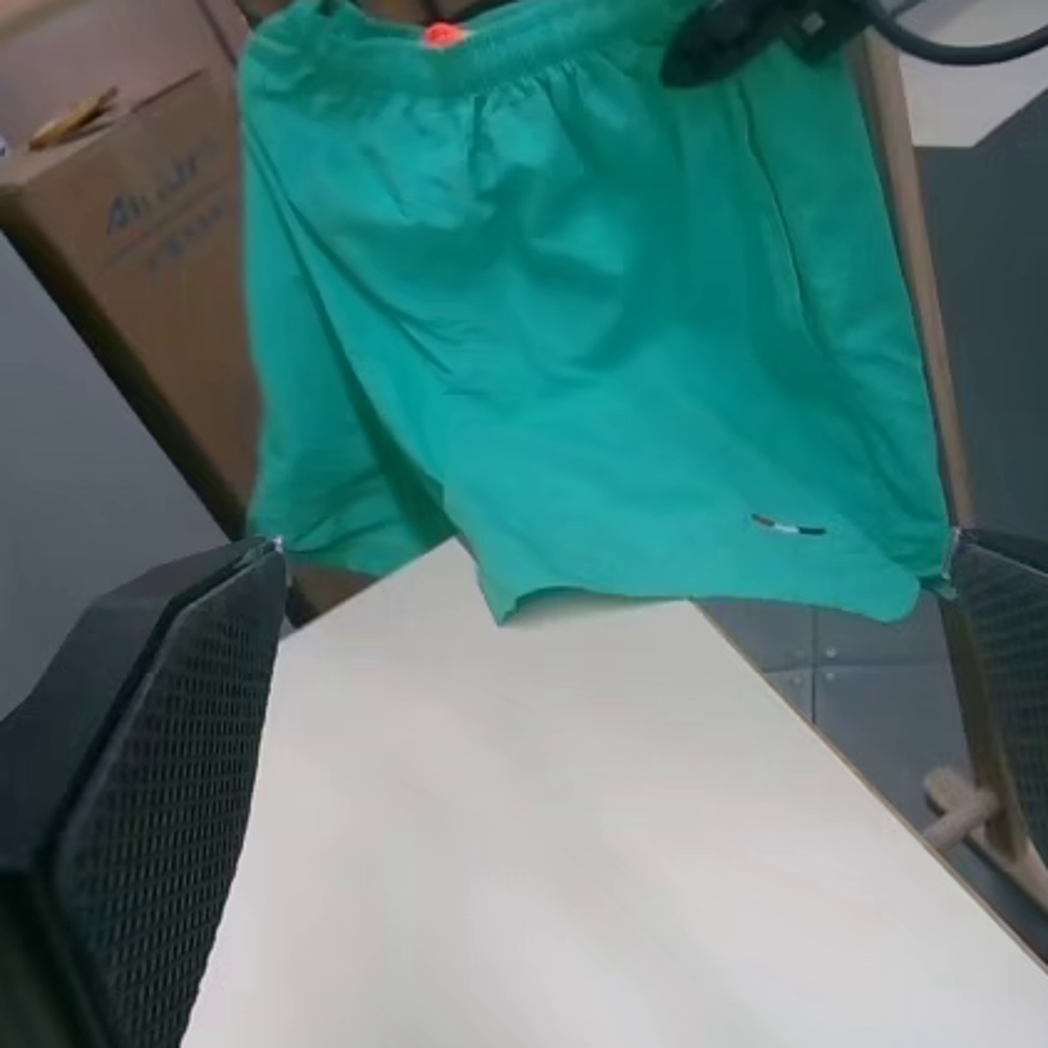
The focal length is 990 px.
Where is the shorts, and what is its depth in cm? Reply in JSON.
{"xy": [569, 301], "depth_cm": 51.8}
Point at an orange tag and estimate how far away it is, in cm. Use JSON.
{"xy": [438, 33], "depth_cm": 47.5}
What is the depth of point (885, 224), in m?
0.43
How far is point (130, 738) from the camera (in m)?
0.07
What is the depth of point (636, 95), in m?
0.46
